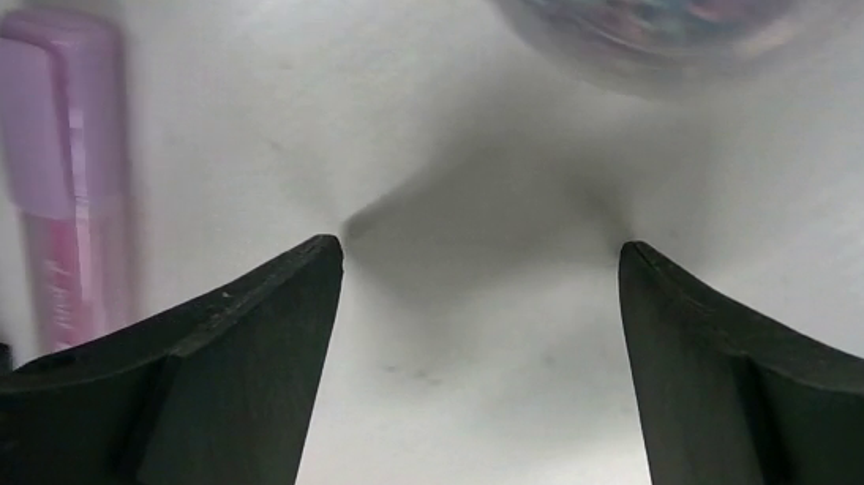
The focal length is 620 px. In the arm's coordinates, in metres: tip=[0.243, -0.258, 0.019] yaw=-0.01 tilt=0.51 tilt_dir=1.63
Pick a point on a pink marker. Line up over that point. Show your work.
Pink marker: at (60, 59)
Going straight down, the gripper lands at: (476, 247)
Gap right in the picture: about -0.085 m
Gap up in the picture: about 0.047 m
Picture right, in the arm's axes = (cos(yaw), sin(yaw)) = (cos(-0.01), sin(-0.01)) = (1.000, -0.010)
Picture up, in the arm's axes = (-sin(yaw), cos(yaw)) = (0.010, 1.000)
Move = gap right * picture right + gap up * picture up = -0.085 * (1.000, -0.010) + 0.047 * (0.010, 1.000) = (-0.085, 0.048) m
Goal = tip + move = (0.243, -0.258) + (-0.085, 0.048) = (0.158, -0.210) m
Length of the move = sqrt((-0.085)^2 + 0.048^2) = 0.098 m
Lined up to begin with (within 0.02 m)? 0.098 >= 0.02, so no
